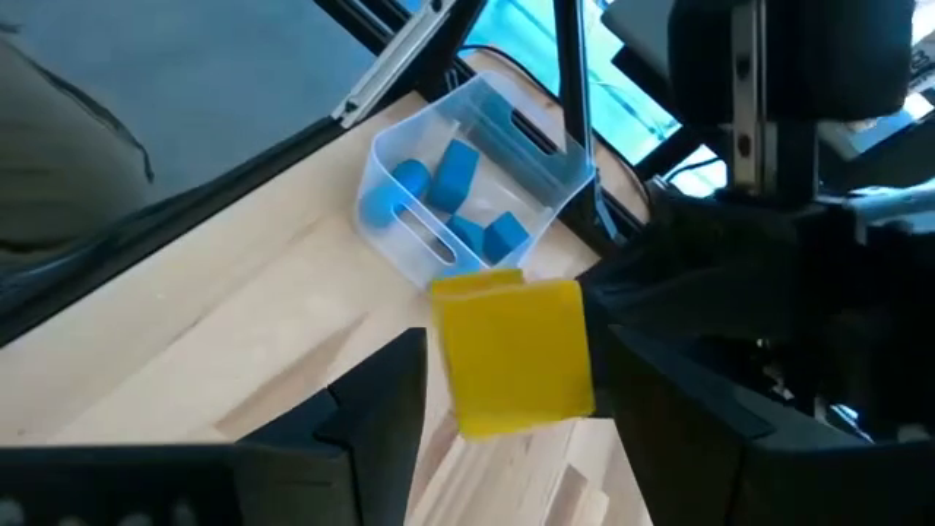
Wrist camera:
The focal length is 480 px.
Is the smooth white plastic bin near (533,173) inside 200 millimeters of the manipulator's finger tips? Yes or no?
No.

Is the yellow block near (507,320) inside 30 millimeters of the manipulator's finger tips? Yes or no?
Yes.

